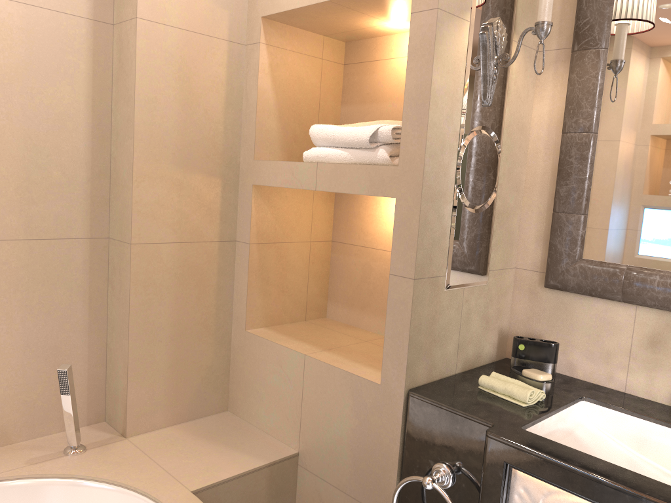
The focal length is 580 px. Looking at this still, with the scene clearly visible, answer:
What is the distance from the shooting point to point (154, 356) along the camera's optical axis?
181 centimetres

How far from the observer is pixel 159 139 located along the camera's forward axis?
67.8 inches

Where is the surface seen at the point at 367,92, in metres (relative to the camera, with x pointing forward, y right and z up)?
(2.01, 0.11, 0.55)

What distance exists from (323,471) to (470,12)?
4.31 feet

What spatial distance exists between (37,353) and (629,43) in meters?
1.85

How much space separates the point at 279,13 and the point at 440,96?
0.66 meters

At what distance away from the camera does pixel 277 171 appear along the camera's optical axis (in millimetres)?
1790

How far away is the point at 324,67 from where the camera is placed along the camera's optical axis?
2030 mm

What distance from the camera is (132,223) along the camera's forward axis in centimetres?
170

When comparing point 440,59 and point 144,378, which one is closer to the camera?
point 440,59

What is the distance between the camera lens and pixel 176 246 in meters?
1.81

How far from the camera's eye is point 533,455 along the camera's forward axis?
1.17m

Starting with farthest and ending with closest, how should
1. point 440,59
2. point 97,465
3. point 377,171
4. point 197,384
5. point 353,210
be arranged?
point 353,210 > point 197,384 > point 97,465 > point 377,171 > point 440,59

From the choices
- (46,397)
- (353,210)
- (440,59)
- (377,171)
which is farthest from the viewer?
(353,210)

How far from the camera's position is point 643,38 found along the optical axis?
1.47 meters

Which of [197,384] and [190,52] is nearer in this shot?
[190,52]

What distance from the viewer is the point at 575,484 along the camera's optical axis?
1109 millimetres

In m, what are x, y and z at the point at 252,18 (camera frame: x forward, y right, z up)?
(1.85, -0.26, 0.74)

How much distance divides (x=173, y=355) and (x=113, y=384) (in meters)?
0.20

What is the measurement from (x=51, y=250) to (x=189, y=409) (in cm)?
67

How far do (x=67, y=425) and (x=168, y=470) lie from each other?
315 millimetres

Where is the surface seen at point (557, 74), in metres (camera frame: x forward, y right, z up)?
(1.66, 0.63, 0.51)

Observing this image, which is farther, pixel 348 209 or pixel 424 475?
pixel 348 209
